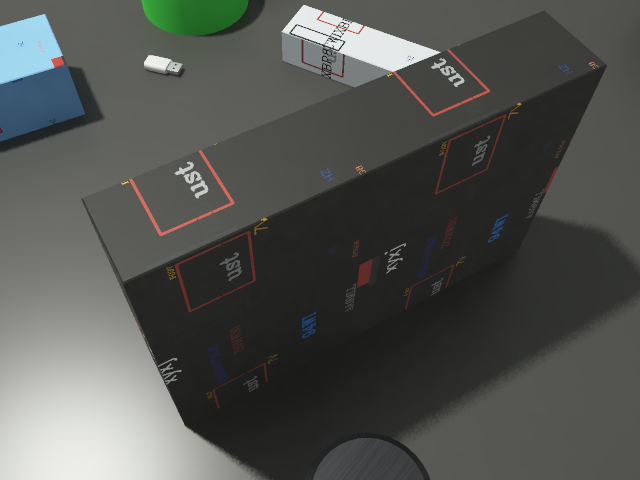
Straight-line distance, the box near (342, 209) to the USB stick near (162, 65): 37.3 cm.
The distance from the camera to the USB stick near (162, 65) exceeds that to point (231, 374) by 21.2 cm.
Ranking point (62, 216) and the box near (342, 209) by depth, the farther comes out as point (62, 216).
